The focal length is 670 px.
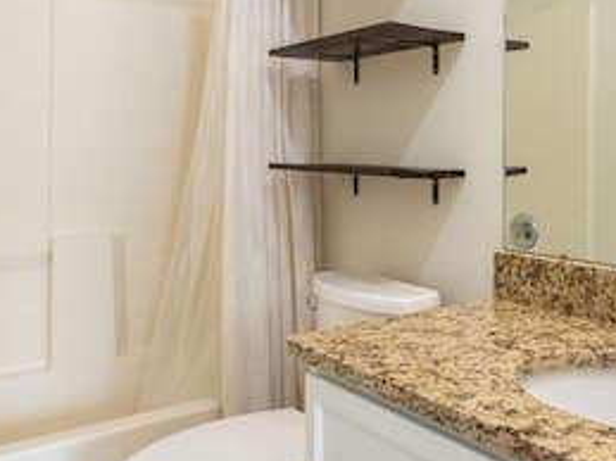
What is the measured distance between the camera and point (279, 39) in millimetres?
1981

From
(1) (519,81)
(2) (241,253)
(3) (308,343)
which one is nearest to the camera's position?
(3) (308,343)

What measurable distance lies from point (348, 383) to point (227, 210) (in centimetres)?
94

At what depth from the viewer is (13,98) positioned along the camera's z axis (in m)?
2.39

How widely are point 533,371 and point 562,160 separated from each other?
0.50 metres

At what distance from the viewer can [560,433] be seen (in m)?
0.77

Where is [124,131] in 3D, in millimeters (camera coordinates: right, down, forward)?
(-665, -380, 2584)

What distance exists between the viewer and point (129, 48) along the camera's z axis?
8.39 feet

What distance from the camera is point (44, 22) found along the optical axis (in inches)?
94.9

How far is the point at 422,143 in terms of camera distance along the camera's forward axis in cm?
170

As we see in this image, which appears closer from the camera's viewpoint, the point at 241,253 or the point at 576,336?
the point at 576,336

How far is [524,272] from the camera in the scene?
1406 mm

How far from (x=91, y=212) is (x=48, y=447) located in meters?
0.86

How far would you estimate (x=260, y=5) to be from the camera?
194 cm

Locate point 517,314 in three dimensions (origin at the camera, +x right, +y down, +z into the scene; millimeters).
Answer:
(424, 166, 1334)

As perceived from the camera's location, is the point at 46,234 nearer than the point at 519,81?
No

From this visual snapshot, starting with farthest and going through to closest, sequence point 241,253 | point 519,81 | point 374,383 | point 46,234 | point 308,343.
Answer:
1. point 46,234
2. point 241,253
3. point 519,81
4. point 308,343
5. point 374,383

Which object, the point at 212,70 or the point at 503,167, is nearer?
the point at 503,167

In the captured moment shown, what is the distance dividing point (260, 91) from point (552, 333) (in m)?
1.13

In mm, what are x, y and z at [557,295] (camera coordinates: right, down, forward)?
(508, 130, 1326)

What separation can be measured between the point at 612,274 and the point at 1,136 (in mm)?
2015

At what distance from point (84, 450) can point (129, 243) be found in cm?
81

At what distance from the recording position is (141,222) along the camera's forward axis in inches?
104
